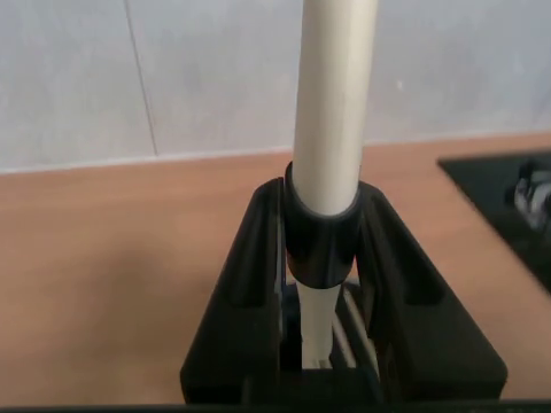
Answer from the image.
What's the z-distance of the spot at (x=245, y=28) from the camera?
(A) 38.7 inches
(B) 19.8 inches
(C) 75.5 inches
B
how far away is the spot at (x=70, y=71) from the camera in this shot
(A) 20.2 inches
(B) 10.7 inches
(C) 5.7 inches
(D) 37.8 inches
A
please estimate depth for the spot at (x=1, y=59)
(A) 11.2 inches
(B) 19.1 inches
B
The spot at (x=111, y=68) from the spot at (x=178, y=256), distance?
(A) 11.0 inches
(B) 5.2 inches
A
What's the distance from my viewpoint to the spot at (x=28, y=125)?
(A) 39.7 inches
(B) 21.5 inches
B
Please compute the straight-line distance between the spot at (x=28, y=125) and the spot at (x=1, y=59).
(A) 0.5 inches
(B) 1.0 inches
(C) 1.9 inches
(D) 3.7 inches
D
